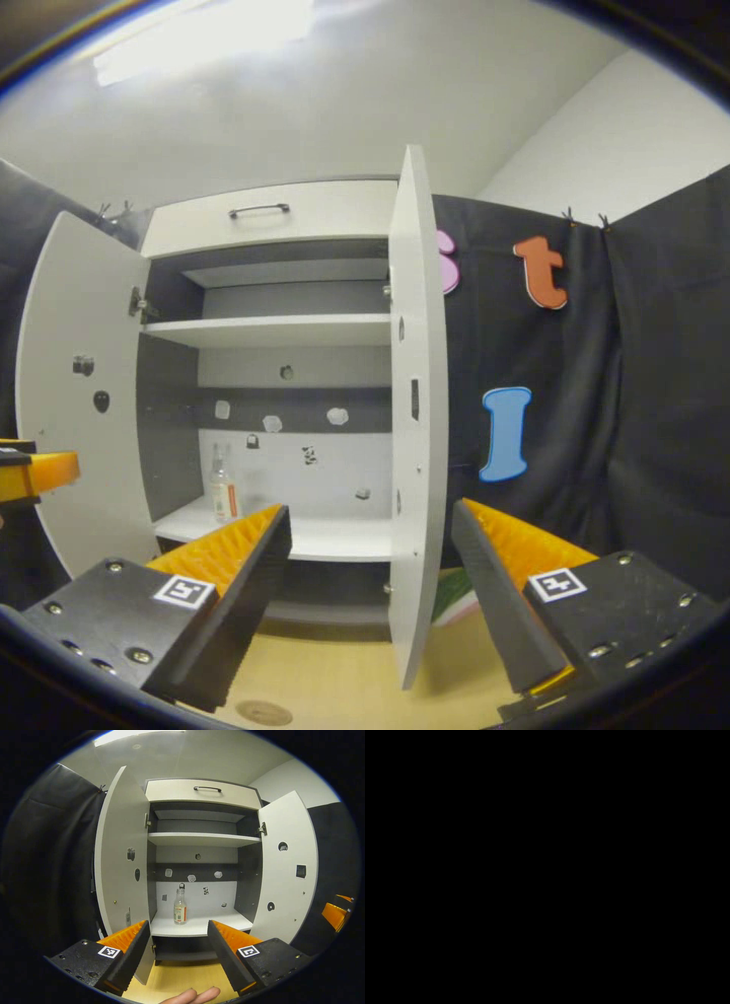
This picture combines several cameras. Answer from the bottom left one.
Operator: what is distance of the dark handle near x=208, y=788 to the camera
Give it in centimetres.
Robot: 39 cm or so.
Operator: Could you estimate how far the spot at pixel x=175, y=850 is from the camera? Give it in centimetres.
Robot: Somewhere near 68 cm.
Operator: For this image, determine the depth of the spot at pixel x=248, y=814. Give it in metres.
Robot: Approximately 0.46 m.
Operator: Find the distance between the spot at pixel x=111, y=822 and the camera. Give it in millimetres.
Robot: Roughly 175 mm from the viewpoint.
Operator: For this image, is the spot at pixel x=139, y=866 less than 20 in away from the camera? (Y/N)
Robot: Y.
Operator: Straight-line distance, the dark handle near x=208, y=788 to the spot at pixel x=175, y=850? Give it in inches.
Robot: ~16 in
